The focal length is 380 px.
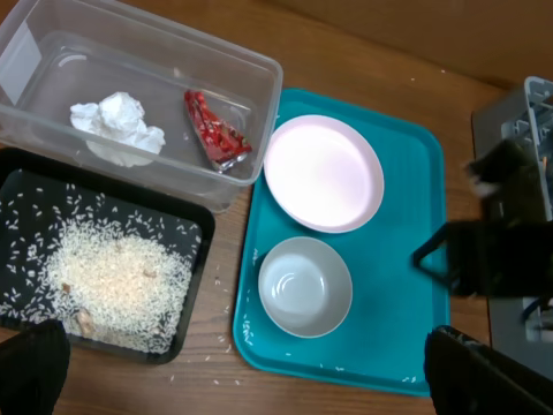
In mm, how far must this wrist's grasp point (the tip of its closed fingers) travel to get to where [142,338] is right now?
369

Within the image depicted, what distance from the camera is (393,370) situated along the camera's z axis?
1.645ft

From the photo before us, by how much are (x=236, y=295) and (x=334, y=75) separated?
405 mm

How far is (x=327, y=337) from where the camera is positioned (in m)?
0.488

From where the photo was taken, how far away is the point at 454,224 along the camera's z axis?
357 millimetres

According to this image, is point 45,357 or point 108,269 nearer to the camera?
point 45,357

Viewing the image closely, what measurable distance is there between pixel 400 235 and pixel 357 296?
0.399 ft

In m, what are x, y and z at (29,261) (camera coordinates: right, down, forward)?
(-0.280, 0.061, 0.403)

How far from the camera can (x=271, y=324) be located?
470mm

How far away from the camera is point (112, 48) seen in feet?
1.642

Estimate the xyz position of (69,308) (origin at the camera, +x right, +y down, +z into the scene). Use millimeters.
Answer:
(-231, 113, 400)

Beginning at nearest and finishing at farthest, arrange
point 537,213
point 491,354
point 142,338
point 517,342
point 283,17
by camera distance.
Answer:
point 491,354
point 537,213
point 142,338
point 517,342
point 283,17

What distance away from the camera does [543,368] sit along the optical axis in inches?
19.37

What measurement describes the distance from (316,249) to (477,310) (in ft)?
0.915

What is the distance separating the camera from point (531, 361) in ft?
1.658

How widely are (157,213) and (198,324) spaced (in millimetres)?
147

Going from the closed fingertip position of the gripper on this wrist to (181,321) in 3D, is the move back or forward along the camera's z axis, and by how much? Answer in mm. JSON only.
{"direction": "forward", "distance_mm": 333}

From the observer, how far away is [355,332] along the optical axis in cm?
50.2

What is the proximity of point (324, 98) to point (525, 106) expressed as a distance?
31.8 centimetres

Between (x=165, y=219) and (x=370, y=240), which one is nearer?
(x=165, y=219)

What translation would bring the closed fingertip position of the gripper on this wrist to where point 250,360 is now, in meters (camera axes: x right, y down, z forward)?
(-0.023, 0.145, 0.341)

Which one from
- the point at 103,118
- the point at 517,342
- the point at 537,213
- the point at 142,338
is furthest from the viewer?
the point at 517,342

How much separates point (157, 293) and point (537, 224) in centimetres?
38.1

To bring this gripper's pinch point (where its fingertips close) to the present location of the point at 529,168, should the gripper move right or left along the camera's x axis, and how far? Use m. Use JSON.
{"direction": "right", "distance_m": 0.227}

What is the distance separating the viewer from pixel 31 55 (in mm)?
435

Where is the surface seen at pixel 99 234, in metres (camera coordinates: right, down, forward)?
(-0.214, 0.033, 0.437)

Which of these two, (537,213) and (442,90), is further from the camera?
(442,90)
